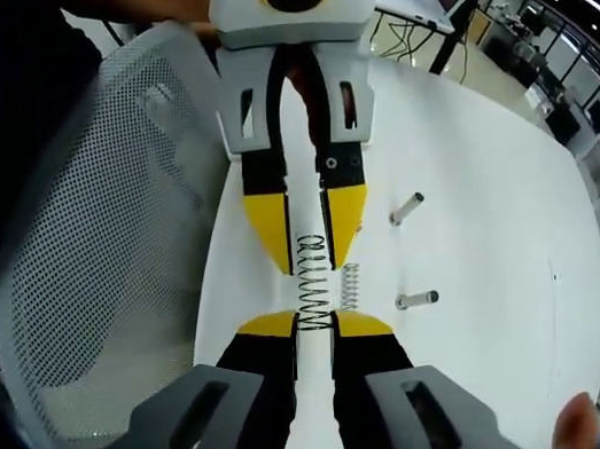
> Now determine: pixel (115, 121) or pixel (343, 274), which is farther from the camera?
Pixel (343, 274)
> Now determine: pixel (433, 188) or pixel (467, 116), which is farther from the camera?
Pixel (467, 116)
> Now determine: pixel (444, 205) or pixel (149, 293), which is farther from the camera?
Pixel (444, 205)
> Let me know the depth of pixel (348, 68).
10.5cm
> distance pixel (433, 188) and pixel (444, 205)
2.9cm
